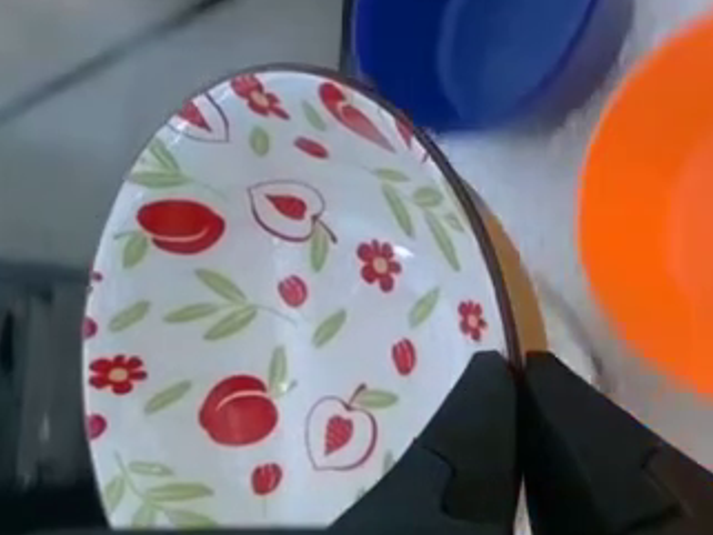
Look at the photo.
Input: Depth of the white speckled bowl near (283, 307) from the viewer in meters? Leave out the unit.
Output: 0.172
Input: Determine whether point (605, 158) or point (665, 489) is closer to the camera.
Output: point (665, 489)
Input: depth of point (147, 256)
I need it in meters. Leave out the unit.
Output: 0.174
Input: How far is point (147, 256) away from the white speckled bowl near (283, 307) in meters? Leave out the unit.
Output: 0.033
Input: Find the depth of point (503, 116). I need it in meters. Leave out the unit.
Output: 0.270
Input: Taking point (338, 238) as the closer one, how much farther is point (34, 367) in meters? Leave out the unit.
Output: 2.679
Input: Is distance camera to point (323, 3) smaller than 5 m? Return a boolean.
Output: True
